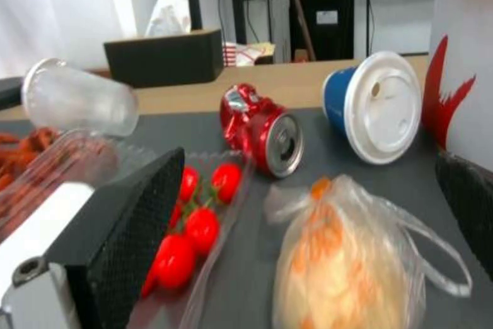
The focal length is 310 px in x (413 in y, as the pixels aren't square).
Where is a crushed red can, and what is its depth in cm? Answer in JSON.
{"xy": [260, 127], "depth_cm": 32.3}
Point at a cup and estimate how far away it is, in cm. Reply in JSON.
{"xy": [64, 97], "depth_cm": 44.1}
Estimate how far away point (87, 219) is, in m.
0.079
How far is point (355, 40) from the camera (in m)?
2.654
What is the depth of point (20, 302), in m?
0.061
